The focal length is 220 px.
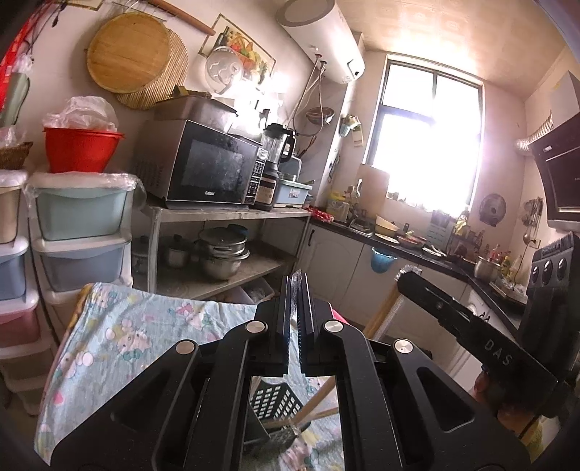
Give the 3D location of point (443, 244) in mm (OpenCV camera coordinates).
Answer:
(1338, 114, 1609)

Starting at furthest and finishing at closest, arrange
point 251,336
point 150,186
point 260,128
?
1. point 260,128
2. point 150,186
3. point 251,336

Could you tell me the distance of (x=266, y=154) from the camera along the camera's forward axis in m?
0.971

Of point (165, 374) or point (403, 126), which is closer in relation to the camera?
point (165, 374)

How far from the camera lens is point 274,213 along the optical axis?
44.63 inches

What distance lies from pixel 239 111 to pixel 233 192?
2.032 ft

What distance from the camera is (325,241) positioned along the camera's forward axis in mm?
1571

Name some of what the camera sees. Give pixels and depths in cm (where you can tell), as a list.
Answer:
- clear plastic wrapper [296, 281]
- microwave [214, 170]: 74.0 cm
- light-blue cartoon cloth [120, 337]: 33.5 cm
- black perforated utensil basket [274, 402]: 26.4 cm
- kitchen counter [417, 250]
- red bowl [82, 150]

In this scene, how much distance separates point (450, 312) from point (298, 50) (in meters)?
1.889

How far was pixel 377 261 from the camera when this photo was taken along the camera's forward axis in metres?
1.343

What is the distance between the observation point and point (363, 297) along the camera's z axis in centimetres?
146.9

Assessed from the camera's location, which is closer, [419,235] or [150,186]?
[150,186]

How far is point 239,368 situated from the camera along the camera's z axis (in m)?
0.057

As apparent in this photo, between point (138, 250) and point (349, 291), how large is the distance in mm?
1335

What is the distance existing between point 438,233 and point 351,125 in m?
1.225

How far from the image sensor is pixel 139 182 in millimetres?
521

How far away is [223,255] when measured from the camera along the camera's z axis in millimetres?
939

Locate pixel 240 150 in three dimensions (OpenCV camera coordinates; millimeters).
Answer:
(-190, -312, 818)
